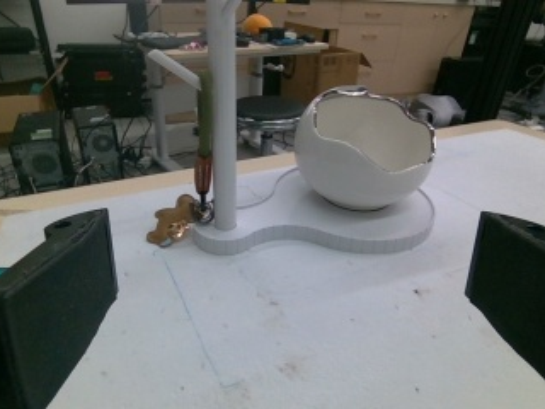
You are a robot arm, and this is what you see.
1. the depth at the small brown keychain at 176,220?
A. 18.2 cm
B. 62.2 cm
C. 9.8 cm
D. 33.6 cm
D. 33.6 cm
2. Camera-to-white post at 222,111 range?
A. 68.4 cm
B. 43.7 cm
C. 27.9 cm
C. 27.9 cm
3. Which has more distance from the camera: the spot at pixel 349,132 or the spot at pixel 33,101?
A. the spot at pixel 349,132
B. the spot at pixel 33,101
B. the spot at pixel 33,101
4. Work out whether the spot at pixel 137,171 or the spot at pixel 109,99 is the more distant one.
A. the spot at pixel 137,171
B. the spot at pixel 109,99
B. the spot at pixel 109,99
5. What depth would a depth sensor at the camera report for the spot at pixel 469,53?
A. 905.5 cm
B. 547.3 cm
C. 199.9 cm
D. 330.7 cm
D. 330.7 cm
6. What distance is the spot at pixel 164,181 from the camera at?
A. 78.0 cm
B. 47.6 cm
B. 47.6 cm
